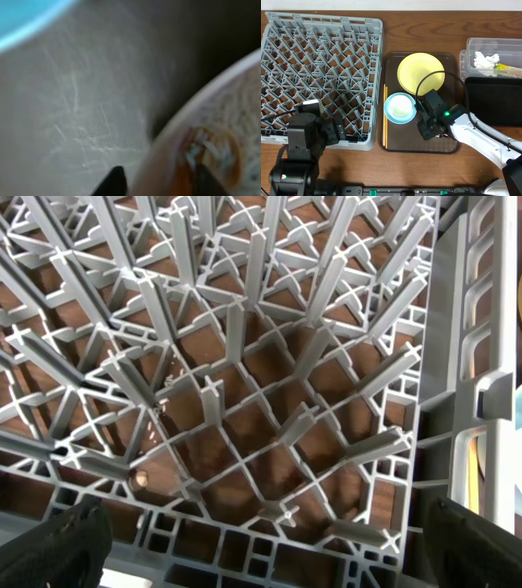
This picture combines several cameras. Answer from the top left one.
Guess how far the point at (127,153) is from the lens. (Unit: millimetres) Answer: Roughly 121 mm.
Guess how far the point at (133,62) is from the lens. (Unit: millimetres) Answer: Roughly 109 mm.
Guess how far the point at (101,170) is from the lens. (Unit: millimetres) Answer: Roughly 125 mm.
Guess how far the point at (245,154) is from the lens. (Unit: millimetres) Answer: Roughly 100 mm.
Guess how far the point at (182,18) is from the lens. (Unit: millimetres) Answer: Roughly 102 mm.
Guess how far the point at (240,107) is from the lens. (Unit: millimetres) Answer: Roughly 97 mm.
